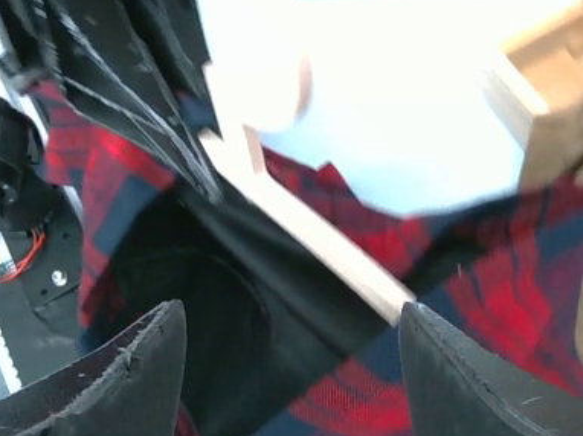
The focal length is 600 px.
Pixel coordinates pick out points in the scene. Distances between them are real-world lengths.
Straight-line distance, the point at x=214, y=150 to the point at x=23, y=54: 8 cm.
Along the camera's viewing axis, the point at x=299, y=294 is 27 cm out.
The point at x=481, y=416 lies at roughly 8 cm from the camera.
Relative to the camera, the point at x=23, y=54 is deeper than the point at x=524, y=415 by 16 cm.
